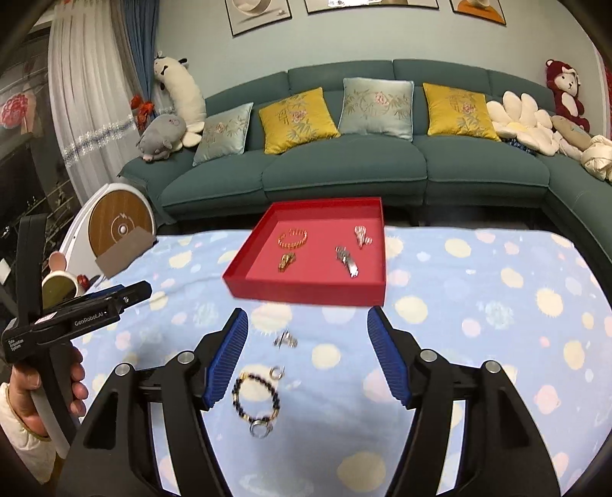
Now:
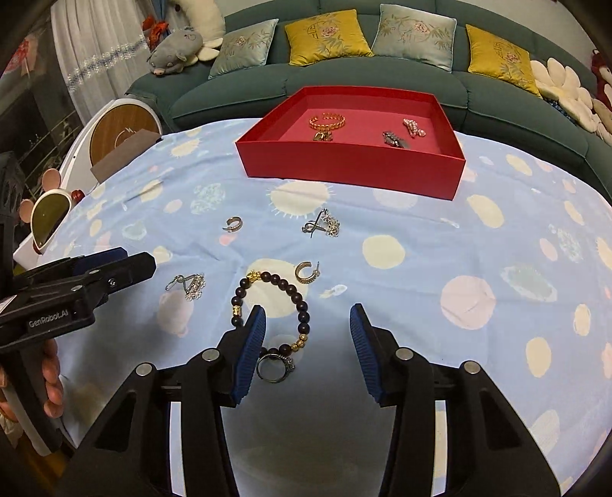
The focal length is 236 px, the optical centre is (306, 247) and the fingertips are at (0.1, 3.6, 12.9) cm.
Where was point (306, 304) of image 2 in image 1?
[276, 393]
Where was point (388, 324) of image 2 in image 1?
[327, 404]
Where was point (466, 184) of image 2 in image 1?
[398, 289]
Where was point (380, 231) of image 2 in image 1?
[324, 341]
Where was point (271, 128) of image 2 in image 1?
[247, 253]
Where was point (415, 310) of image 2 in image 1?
[345, 394]
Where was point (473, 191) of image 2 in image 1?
[403, 294]
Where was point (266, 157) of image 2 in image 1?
[245, 288]
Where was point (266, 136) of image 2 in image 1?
[244, 263]
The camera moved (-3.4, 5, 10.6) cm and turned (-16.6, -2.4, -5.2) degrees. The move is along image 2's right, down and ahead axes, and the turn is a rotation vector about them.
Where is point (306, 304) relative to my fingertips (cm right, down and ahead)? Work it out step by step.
Same point in image 1: (276, 393)
Lens distortion: too large to triangulate
Depth ~ 16.0 cm
Right of the camera = (x - centre x) * depth / focal length = (306 - 306) * 16.0 / 236 = 0.0 cm
Down from the camera = (y - centre y) * depth / focal length = (304 - 247) * 16.0 / 236 = 3.9 cm
Offset = (right, down, depth) - fingertips = (0.0, 3.9, 16.0) - (0.1, 3.6, 12.9) = (-0.1, 0.3, 3.1) cm
Is that point where the fingertips would close? no
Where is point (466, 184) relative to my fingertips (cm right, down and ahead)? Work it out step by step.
Same point in image 1: (398, 289)
Lens distortion: too large to triangulate
Depth ~ 21.3 cm
Right of the camera ~ 18.0 cm
Down from the camera ~ -7.2 cm
Offset = (right, down, depth) - fingertips = (18.0, -7.2, 21.3) - (0.1, 3.6, 12.9) = (17.9, -10.8, 8.4) cm
Is that point where the fingertips would close? no
